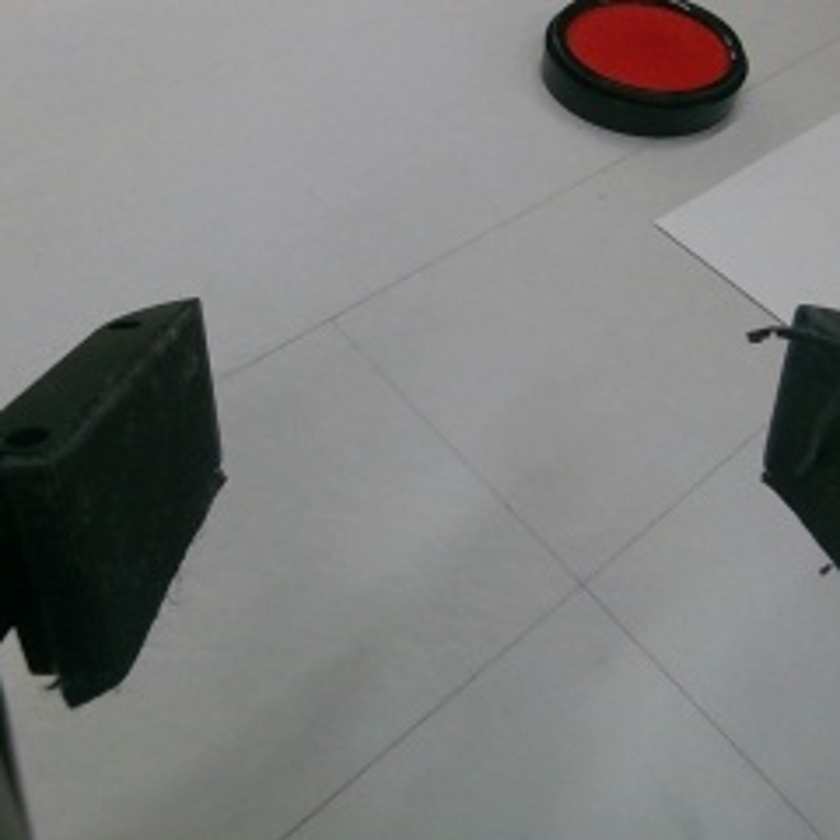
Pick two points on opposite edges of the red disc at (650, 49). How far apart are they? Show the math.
True span ≈ 5.4 cm
Opposite edges: (572, 49), (726, 49)
Apparent span = 726 − 572 = 154 px
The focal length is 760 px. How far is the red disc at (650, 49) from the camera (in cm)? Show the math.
Distance from the camera = focal length × true span / apparent span = 760 × 5.4 / 154 = 26.6 cm
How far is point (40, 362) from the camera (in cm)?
18.4
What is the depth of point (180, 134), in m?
0.235
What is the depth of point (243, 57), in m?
0.261
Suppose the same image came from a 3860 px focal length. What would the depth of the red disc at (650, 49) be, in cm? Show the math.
Distance from the camera = focal length × true span / apparent span = 3860 × 5.4 / 154 = 135.4 cm
